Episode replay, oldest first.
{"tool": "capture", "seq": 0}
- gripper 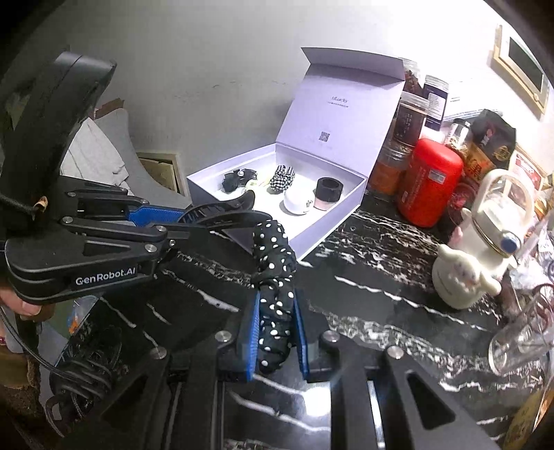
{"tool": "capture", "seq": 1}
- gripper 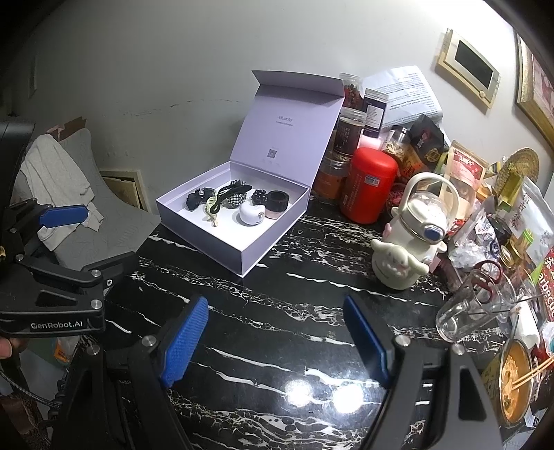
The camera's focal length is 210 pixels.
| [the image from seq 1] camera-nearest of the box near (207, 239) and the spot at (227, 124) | box near (207, 239) |
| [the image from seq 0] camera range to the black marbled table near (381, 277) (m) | 0.263 |
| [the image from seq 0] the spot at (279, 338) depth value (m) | 0.097 |
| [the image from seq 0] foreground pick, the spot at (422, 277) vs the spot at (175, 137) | spot at (422, 277) |
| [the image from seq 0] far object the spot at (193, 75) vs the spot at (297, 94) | spot at (193, 75) |
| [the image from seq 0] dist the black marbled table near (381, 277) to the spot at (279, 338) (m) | 0.220 |
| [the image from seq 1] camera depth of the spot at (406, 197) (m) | 0.257 |
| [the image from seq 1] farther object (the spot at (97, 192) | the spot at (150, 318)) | spot at (97, 192) |
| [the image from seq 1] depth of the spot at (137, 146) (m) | 0.697 |
